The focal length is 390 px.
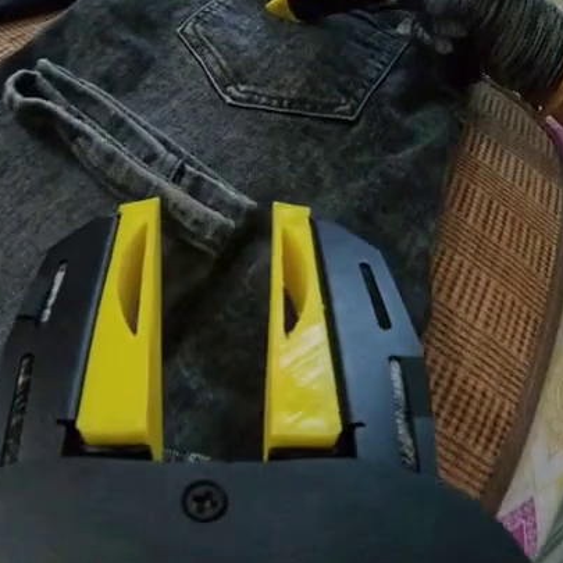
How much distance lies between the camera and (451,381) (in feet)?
0.631

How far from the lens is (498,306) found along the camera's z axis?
21.7cm

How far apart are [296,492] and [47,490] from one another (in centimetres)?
4.1

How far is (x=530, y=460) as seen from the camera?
190 mm

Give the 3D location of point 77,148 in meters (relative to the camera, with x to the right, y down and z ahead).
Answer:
(-0.104, -0.066, 0.174)

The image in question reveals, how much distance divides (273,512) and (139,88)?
0.215 meters

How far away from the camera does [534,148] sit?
282 millimetres

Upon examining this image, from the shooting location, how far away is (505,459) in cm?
18.5

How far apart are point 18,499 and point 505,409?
0.718ft

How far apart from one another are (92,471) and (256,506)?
2.7 centimetres

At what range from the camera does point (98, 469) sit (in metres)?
0.058

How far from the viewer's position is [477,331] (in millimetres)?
208

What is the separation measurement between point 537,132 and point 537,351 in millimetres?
197

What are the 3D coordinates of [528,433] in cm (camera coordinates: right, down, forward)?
(13.9, 8.9, 19.4)

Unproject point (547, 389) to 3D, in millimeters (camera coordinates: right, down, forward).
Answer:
(159, 71, 207)

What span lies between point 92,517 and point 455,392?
18.1 centimetres

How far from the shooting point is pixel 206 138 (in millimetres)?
191

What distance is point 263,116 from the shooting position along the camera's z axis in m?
0.205
